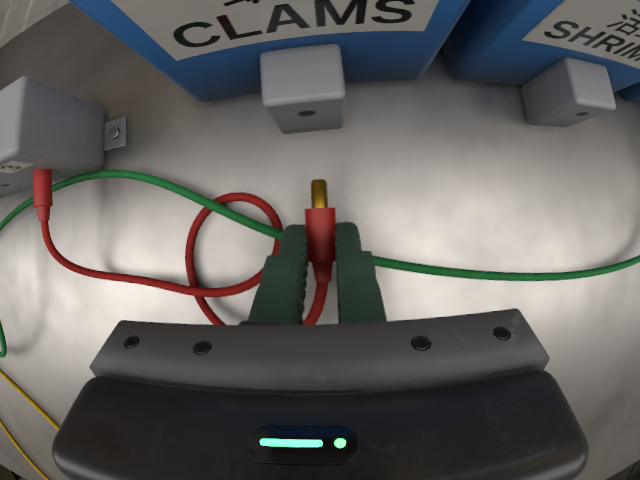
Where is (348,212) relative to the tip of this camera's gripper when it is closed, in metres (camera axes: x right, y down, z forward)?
(0.017, -0.018, 0.041)

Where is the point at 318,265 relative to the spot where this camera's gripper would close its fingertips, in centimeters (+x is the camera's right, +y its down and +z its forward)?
(-0.2, 1.2, -0.6)

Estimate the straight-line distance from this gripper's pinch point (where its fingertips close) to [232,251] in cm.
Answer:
7.5

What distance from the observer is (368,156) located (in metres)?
0.201

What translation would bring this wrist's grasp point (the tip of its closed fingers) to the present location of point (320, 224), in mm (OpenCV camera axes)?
(-1, -8, -10)

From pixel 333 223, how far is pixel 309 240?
0.014 m

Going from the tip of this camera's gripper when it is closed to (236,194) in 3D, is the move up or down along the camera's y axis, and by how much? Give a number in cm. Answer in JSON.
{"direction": "up", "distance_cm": 2.9}

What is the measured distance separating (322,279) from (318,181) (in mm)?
47

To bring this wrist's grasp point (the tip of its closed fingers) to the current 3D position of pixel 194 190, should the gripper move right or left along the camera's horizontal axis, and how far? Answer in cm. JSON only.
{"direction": "left", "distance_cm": 8.5}

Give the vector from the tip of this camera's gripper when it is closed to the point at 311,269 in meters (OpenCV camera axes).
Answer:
(-0.006, 0.018, 0.045)

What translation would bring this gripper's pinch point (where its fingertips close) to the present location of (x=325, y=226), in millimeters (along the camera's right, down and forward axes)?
(2, -7, -10)

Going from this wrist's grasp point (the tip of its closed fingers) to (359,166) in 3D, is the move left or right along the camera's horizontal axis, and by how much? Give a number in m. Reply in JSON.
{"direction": "right", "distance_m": 0.024}

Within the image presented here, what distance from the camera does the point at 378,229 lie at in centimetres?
20.5

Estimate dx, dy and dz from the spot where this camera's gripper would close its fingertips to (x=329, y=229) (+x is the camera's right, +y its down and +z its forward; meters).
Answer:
(0.004, -0.005, -0.009)

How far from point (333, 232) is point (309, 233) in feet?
0.038

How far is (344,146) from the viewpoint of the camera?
0.202m

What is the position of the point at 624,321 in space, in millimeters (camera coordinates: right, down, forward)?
(277, 74, 200)

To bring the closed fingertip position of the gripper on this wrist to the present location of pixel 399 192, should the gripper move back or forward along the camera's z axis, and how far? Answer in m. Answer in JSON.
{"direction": "forward", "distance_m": 0.038}

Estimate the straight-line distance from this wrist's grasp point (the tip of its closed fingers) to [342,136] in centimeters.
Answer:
7.7

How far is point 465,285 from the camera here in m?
0.205
